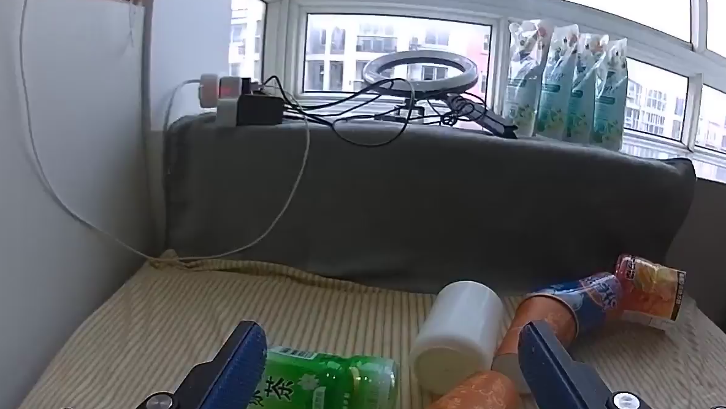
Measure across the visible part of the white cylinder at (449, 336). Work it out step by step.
Physical size ≈ 6.8 cm
Edge pixels: (419, 327), (495, 350)
Apparent size = √((495 − 419)² + (350 − 327)²) = 79 px
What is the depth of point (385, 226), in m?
0.510
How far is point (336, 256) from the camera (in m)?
0.521
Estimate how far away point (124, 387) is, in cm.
25.9
